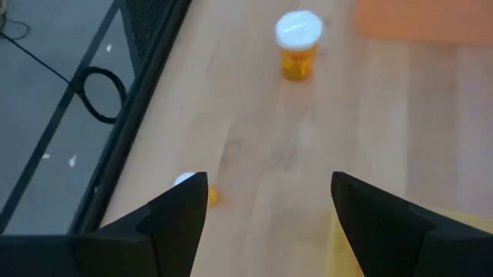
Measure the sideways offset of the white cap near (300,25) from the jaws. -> It's 4.0 cm right.
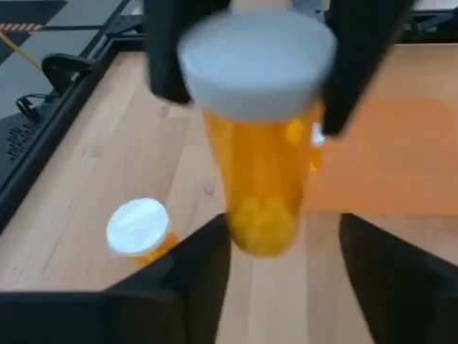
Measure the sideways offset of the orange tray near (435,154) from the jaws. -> It's 17.6 cm right.
